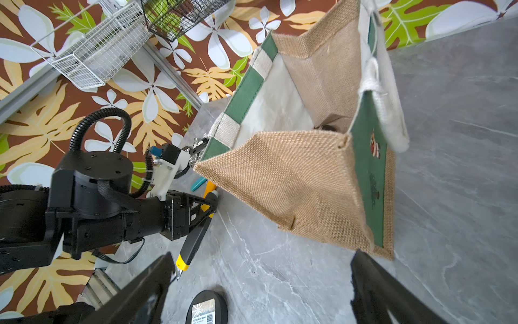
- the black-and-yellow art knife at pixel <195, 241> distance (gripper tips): 31.7 centimeters
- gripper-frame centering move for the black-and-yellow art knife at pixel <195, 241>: 12.9 centimeters left and 21.1 centimeters down
